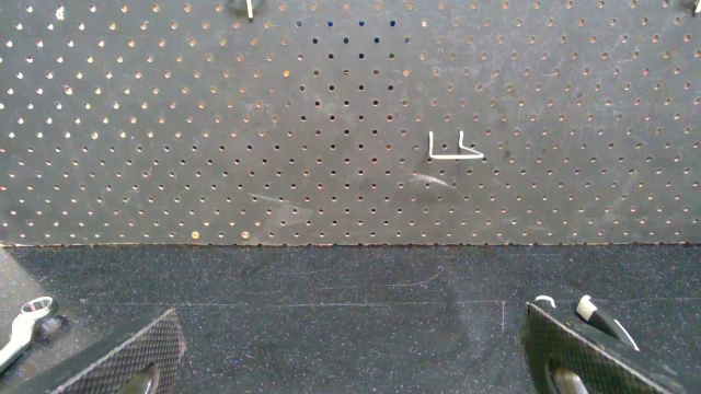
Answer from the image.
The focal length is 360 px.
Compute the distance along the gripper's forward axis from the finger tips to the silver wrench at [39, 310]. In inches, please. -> Approx. 5.3 inches.
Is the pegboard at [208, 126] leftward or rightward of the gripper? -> Left.
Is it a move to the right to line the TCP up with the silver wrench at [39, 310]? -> No.
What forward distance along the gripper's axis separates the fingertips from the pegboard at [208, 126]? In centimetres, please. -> Approx. 24.1 centimetres.
